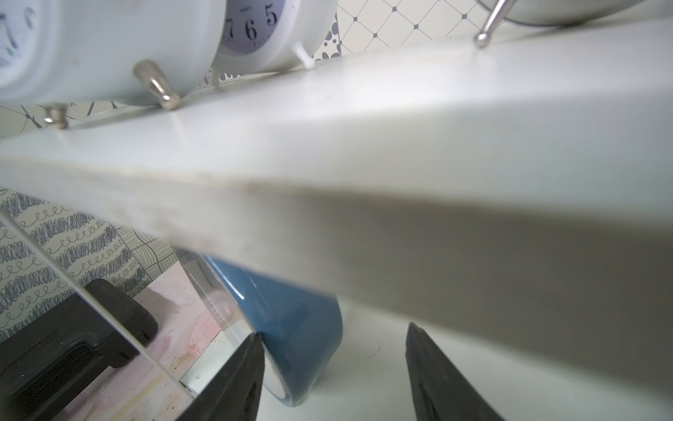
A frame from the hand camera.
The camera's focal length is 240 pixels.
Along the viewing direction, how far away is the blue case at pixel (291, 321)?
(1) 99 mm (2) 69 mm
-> 1
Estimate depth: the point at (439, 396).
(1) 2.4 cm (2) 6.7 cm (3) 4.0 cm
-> 2
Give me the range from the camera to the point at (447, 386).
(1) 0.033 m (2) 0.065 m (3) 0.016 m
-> 2
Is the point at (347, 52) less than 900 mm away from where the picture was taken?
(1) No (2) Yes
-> 2
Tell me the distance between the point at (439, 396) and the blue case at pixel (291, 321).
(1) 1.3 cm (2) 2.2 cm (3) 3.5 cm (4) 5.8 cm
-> 4
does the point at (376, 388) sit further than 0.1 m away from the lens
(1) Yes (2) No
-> 1
